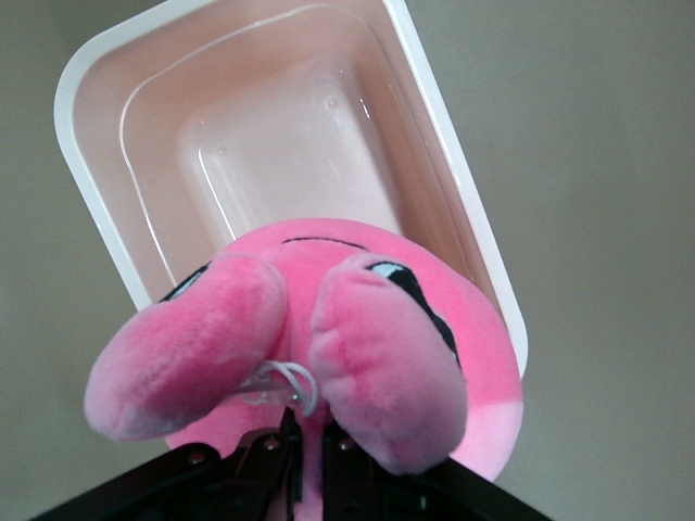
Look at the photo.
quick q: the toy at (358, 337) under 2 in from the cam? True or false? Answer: false
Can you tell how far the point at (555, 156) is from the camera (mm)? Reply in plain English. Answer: The camera is separated from the point at (555, 156) by 402 mm.
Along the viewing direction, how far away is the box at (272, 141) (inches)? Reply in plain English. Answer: The box at (272, 141) lies at roughly 15.7 in from the camera.
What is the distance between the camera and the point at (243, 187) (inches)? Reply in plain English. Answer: In camera coordinates, the point at (243, 187) has a depth of 15.9 in.
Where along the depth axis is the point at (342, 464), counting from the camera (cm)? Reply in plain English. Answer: Along the camera's viewing axis, the point at (342, 464) is 10.9 cm out.
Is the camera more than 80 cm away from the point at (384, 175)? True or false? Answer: false
